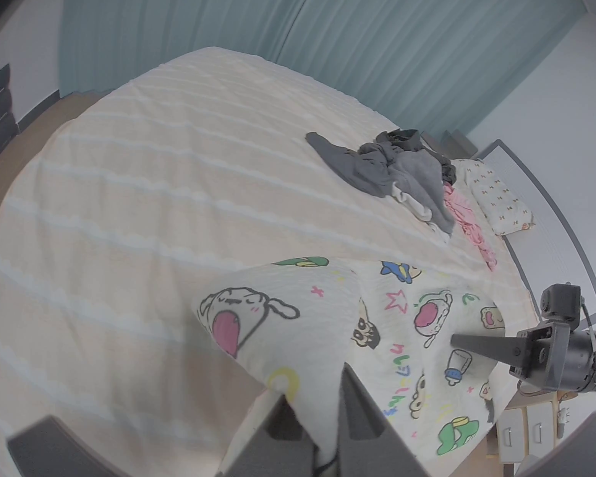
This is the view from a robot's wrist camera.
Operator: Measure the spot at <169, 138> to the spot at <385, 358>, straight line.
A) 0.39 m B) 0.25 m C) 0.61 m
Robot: A
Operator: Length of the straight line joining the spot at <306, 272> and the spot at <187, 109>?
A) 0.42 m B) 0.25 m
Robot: A
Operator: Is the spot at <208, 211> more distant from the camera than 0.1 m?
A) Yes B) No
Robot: A
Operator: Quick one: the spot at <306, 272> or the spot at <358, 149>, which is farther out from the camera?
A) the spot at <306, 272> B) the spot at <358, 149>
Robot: B
